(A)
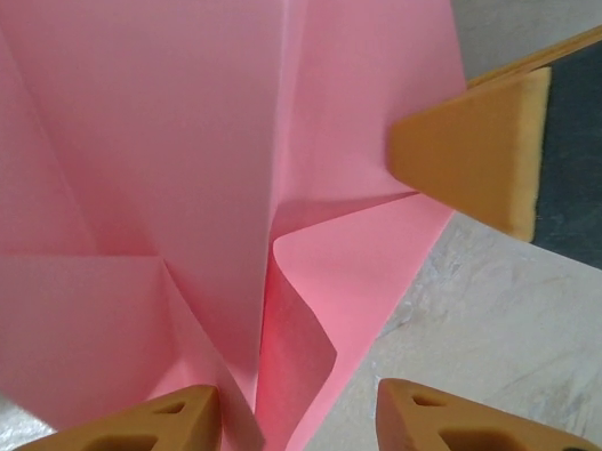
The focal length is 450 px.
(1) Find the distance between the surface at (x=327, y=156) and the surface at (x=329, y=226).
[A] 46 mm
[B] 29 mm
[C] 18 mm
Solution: C
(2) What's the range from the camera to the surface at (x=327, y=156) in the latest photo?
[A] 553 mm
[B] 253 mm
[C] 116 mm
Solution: C
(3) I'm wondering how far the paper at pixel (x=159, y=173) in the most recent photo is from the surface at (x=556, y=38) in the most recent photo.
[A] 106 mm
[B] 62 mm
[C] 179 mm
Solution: C
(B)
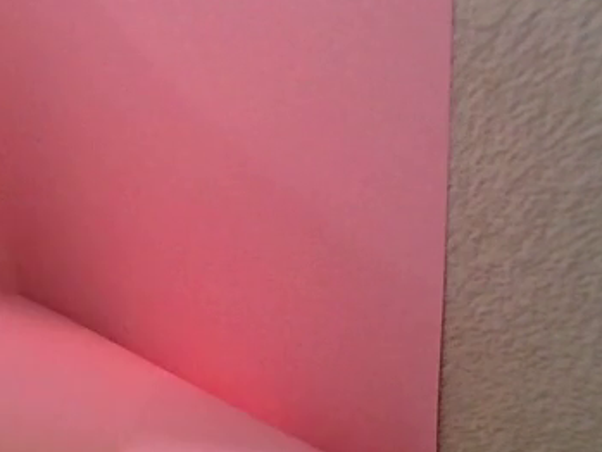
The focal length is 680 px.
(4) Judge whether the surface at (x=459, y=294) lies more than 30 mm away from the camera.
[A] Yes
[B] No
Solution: A
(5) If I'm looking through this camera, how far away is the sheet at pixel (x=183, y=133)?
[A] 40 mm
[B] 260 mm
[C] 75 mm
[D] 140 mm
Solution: C
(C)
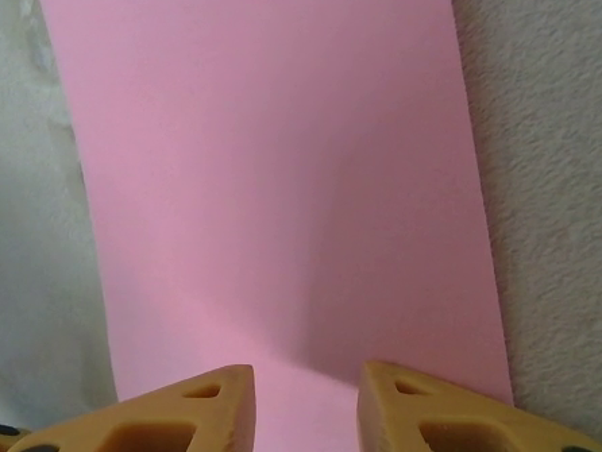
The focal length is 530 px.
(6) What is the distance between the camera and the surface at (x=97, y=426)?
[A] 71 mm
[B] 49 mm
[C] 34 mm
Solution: A
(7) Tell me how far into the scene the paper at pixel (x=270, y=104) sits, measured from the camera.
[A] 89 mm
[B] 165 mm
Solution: A
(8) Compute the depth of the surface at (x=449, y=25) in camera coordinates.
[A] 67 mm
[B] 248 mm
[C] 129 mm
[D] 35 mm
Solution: A
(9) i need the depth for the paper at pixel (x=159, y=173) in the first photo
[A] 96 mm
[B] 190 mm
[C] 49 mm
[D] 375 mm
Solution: A
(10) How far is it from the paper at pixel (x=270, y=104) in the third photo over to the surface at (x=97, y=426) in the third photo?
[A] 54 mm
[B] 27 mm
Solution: A
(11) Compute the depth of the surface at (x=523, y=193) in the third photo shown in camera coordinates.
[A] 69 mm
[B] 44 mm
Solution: A
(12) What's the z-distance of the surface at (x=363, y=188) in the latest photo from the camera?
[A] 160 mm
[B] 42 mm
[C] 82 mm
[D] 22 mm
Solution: C
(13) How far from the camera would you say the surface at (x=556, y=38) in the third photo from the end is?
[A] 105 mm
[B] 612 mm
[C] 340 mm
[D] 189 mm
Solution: D
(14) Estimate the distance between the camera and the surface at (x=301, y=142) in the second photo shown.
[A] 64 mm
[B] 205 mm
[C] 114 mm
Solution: A
